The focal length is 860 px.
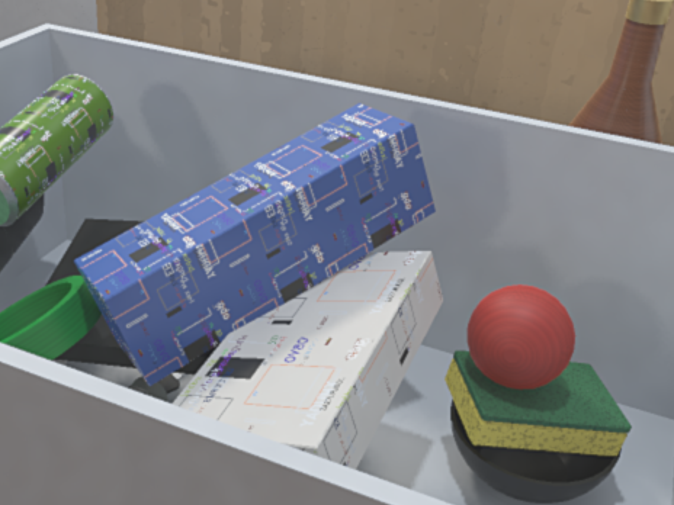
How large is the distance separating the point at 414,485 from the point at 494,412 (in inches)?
3.71

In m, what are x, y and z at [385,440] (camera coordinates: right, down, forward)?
(0.036, 0.141, 0.648)

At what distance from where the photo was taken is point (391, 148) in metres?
0.55

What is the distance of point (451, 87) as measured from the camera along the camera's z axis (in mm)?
1094

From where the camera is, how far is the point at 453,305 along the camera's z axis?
725mm

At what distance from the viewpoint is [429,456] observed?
2.095 feet

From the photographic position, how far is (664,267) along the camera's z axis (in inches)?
25.44

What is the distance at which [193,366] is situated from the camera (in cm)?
56.3

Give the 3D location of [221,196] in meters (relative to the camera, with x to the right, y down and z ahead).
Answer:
(-0.073, -0.035, 0.541)

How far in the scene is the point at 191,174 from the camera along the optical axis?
76.0 cm

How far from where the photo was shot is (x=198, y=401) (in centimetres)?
47.6

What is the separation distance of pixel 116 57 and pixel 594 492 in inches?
20.23

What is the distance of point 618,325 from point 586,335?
0.03 metres

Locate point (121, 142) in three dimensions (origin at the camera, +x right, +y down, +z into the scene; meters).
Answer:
(-0.197, -0.100, 0.772)

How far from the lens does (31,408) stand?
0.36 meters
